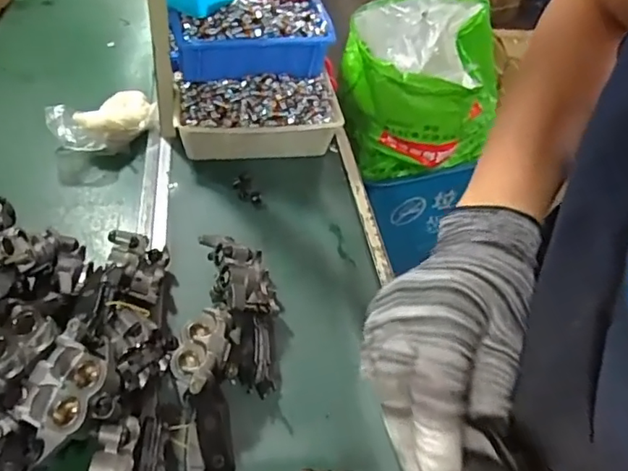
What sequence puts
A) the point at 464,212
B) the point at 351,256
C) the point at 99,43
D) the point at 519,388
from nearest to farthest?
the point at 519,388 → the point at 464,212 → the point at 351,256 → the point at 99,43

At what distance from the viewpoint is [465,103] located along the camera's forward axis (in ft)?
3.668

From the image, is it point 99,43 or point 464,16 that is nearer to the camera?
point 99,43

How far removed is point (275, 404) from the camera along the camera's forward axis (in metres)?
0.570

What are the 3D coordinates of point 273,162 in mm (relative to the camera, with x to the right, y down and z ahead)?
(-64, -112, 835)

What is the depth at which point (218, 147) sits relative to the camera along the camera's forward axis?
0.791 metres

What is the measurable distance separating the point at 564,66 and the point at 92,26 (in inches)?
37.56

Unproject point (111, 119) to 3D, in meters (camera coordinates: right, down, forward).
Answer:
(-0.304, -0.174, 0.790)

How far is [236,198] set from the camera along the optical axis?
76.8 cm

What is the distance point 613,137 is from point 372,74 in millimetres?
893

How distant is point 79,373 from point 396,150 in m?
0.892

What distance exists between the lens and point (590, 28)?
0.365 m

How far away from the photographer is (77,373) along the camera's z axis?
46.1 cm

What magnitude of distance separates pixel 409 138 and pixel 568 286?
0.948 meters

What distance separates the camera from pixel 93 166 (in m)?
0.780

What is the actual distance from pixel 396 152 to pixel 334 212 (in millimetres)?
499

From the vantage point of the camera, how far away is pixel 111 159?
0.792 meters

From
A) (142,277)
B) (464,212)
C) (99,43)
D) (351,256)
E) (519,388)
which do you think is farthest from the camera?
(99,43)

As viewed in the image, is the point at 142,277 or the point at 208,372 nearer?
the point at 208,372

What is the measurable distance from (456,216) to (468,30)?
0.950 metres

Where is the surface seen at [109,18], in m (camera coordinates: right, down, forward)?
(-0.420, -0.447, 1.066)

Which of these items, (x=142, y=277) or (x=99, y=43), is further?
(x=99, y=43)

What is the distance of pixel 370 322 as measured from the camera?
31.6 cm
